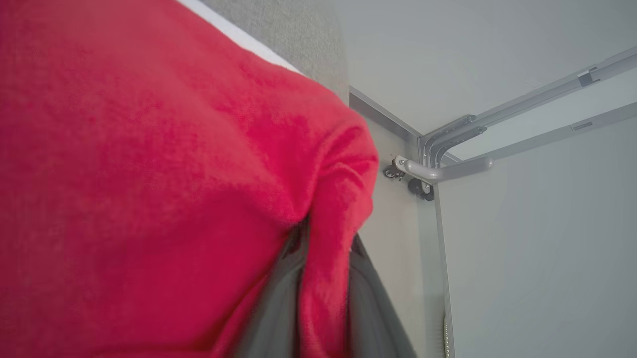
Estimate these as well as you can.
Check whether the distance from the camera to the spot at column 420, row 128 exceeds 100 centimetres. True or false?
False.

Which one's nearer, the spot at column 373, row 77 or the spot at column 511, row 275?
The spot at column 511, row 275.

Is the spot at column 538, row 340 or is the spot at column 506, row 159 the farther one from the camera?
The spot at column 506, row 159.

How distant is the spot at column 521, row 248 from the spot at column 511, row 275 (cm)?
6.1 centimetres.

How much distance separates the camera from the spot at column 445, row 162 (cm)?
75.9 centimetres.

